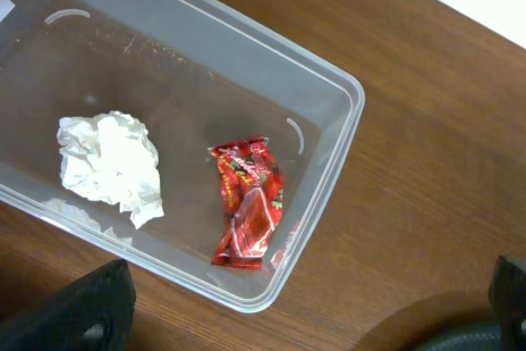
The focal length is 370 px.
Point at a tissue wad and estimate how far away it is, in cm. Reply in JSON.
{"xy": [108, 151], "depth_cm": 28.2}
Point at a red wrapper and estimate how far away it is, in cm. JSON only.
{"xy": [252, 176], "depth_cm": 32.1}
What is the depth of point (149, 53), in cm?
35.8
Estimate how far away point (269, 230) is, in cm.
30.6
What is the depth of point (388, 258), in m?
0.36
